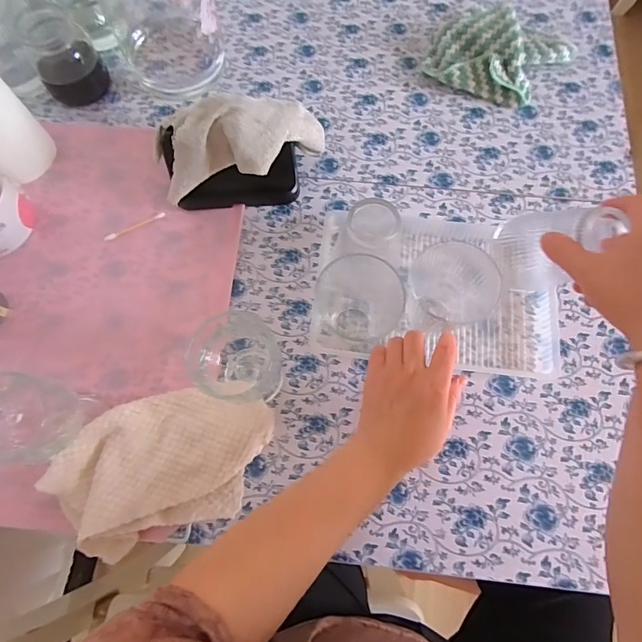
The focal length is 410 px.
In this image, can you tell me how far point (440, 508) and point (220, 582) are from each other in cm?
20.6

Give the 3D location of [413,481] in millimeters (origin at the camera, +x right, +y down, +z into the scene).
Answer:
(86, 150, 380)

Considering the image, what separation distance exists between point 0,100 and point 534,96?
0.617m

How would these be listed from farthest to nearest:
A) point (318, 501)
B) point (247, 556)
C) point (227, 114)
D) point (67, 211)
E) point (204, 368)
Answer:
point (67, 211) → point (227, 114) → point (204, 368) → point (318, 501) → point (247, 556)

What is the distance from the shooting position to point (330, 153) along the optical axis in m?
0.494

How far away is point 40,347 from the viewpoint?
410mm

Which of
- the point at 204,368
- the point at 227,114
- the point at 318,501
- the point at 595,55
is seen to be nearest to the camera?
the point at 318,501

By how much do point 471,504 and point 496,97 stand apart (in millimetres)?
477

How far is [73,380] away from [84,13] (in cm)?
50.0

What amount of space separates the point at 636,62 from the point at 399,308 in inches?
65.37

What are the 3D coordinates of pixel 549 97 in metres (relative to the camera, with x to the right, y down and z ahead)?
(0.291, -0.286, 0.520)

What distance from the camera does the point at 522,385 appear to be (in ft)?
1.335

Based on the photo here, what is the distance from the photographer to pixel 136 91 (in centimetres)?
52.0

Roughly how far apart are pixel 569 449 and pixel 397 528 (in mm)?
181

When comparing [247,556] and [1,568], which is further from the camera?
[1,568]

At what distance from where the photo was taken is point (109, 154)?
0.493 metres

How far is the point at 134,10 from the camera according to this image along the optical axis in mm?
563

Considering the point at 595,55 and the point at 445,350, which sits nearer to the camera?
the point at 445,350

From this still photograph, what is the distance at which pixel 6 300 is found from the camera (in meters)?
0.423

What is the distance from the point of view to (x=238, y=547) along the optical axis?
0.906 feet

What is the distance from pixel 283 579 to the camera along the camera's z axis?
0.924 ft

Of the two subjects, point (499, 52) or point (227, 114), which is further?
point (499, 52)

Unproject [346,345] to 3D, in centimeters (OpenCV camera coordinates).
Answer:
(2.6, 2.5, 41.9)
